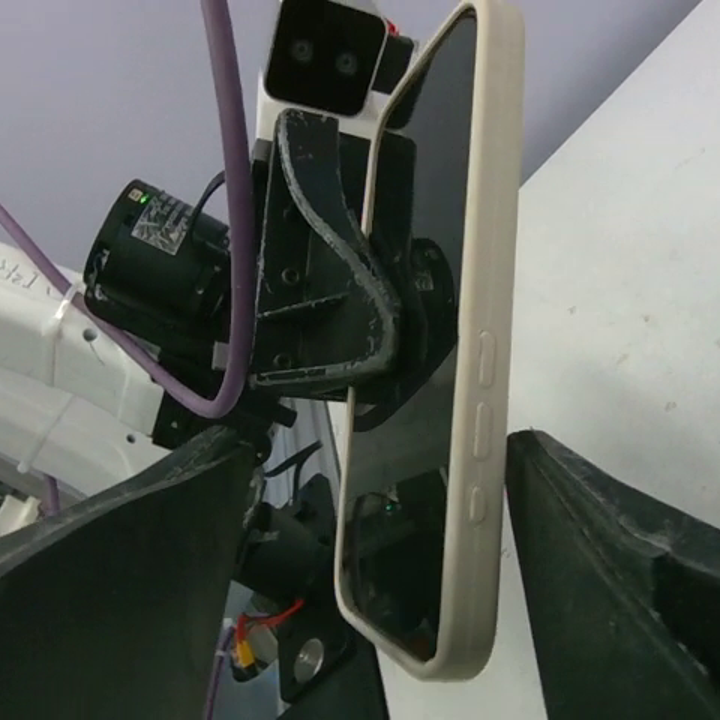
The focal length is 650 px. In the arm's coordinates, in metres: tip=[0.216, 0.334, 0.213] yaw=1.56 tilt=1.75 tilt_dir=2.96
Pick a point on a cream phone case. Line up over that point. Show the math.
Cream phone case: pixel (479, 420)
Going straight down, the gripper lands at: (397, 455)
Error right in the image: about 0.028 m
Error up in the image: about -0.016 m, ignoring height (the point only appears above the landing spot because of the viewpoint)
Image right, in the arm's axes = (cos(yaw), sin(yaw)) = (cos(1.56), sin(1.56)) = (0.011, 1.000)
Image up, in the arm's axes = (-sin(yaw), cos(yaw)) = (-1.000, 0.011)
Move = error right * image right + error up * image up = 0.028 * (0.011, 1.000) + (-0.016) * (-1.000, 0.011) = (0.016, 0.028) m
Goal = tip + move = (0.216, 0.334) + (0.016, 0.028) = (0.232, 0.362) m
Length of the move = sqrt(0.016^2 + 0.028^2) = 0.032 m
Lined up before moving (within 0.02 m)? 0.032 >= 0.02, so no
